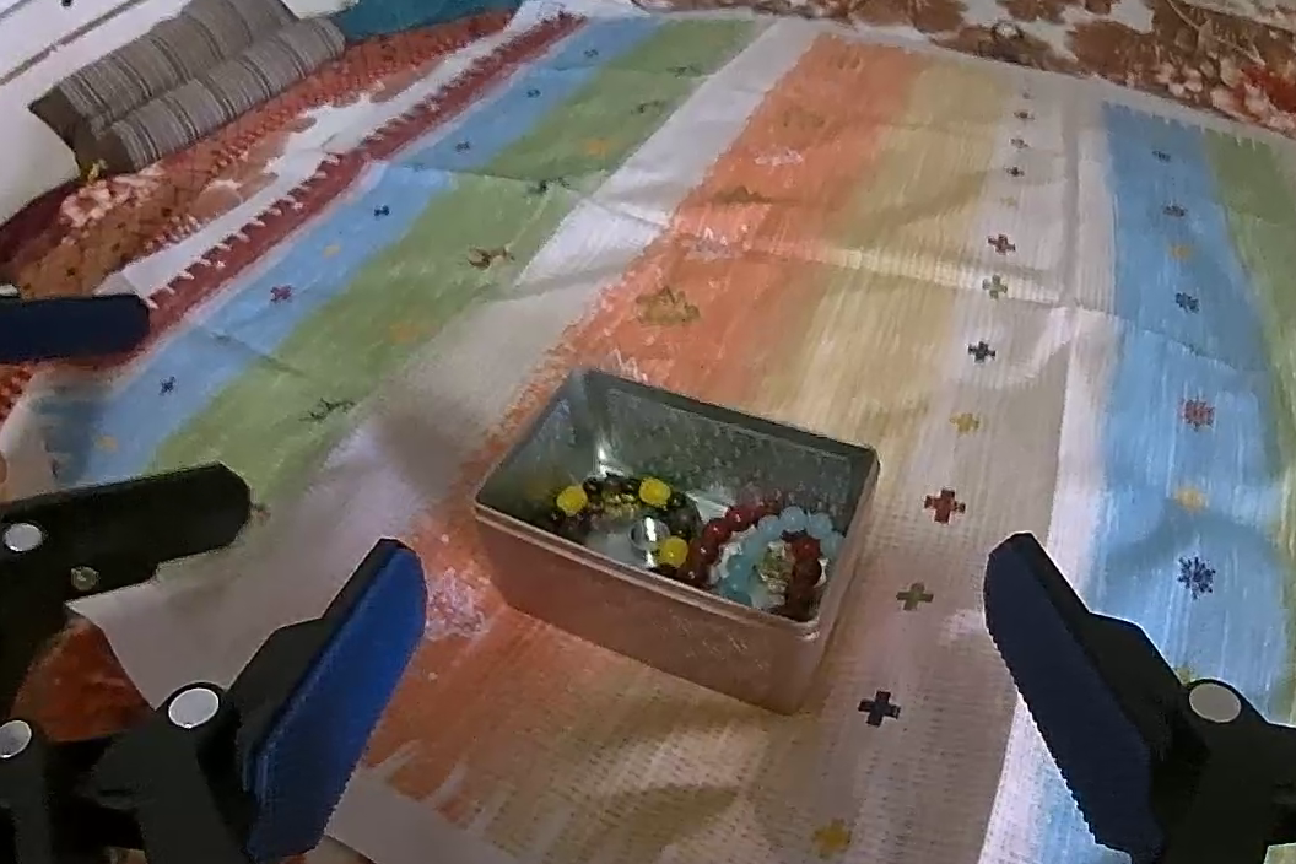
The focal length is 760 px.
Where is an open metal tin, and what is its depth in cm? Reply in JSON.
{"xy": [644, 619], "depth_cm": 26.7}
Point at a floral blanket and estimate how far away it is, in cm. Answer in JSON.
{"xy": [1273, 37], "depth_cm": 73.7}
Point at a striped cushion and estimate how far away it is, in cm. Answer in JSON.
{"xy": [192, 64], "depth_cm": 72.2}
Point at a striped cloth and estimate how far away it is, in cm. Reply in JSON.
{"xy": [1273, 408], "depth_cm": 37.6}
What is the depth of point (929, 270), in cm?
47.6
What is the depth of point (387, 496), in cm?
35.0
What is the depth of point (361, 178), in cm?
60.7
